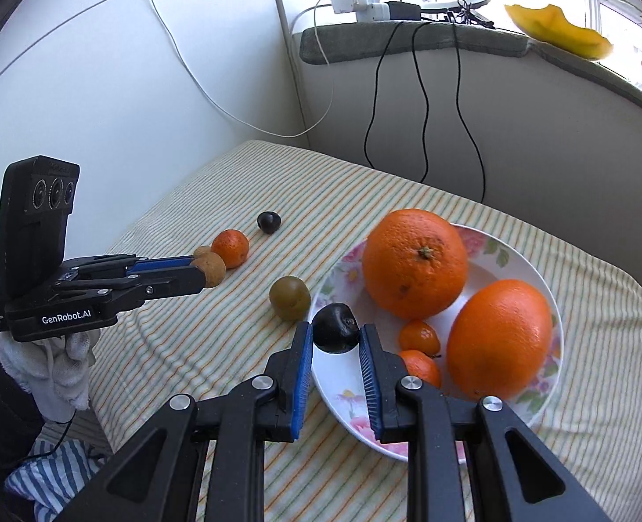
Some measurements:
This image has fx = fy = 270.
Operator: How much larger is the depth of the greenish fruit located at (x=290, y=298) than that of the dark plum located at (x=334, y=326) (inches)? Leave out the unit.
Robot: 3.3
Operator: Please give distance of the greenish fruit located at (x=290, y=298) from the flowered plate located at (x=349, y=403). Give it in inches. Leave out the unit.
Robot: 3.5
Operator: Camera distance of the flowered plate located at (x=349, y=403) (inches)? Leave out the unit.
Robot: 5.4
